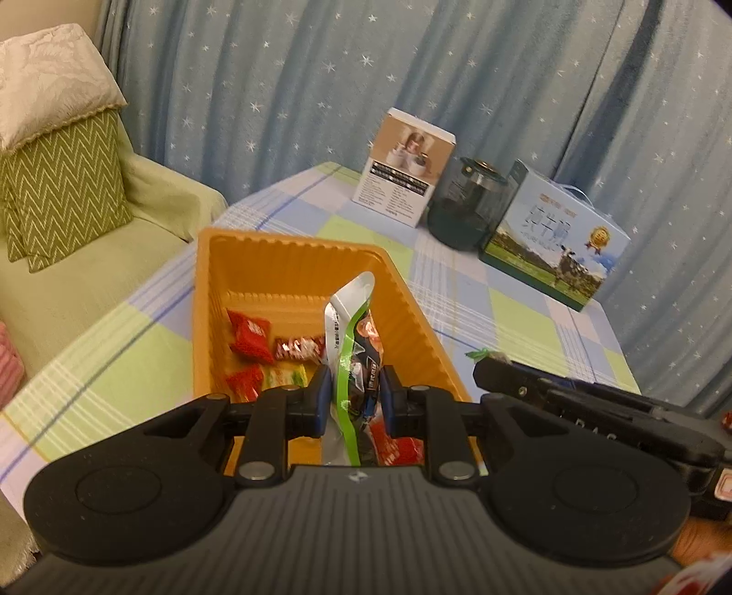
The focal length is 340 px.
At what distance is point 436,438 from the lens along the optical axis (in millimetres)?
74

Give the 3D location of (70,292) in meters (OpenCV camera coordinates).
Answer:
(-0.691, 0.005, 0.609)

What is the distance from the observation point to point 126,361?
248mm

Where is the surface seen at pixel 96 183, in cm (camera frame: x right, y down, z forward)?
(-71.8, -29.5, 70.5)

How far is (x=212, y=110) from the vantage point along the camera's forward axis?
87.2 centimetres

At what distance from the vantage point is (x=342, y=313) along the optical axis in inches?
5.36

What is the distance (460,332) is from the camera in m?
0.44

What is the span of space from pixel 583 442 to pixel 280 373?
0.861 ft

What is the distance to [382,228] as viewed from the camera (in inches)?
23.54

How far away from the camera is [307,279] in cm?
38.4

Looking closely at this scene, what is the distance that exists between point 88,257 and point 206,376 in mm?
809

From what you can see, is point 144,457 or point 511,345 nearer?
point 144,457

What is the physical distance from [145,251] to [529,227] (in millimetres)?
932

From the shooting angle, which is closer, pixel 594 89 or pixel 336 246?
pixel 336 246

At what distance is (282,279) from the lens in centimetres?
37.2

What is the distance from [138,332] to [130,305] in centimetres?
3.8

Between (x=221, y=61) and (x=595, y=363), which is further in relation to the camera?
(x=221, y=61)

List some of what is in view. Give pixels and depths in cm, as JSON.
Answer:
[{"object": "starred curtain", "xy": [411, 68], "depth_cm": 66.9}, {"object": "orange tray", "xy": [293, 256], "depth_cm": 36.4}]
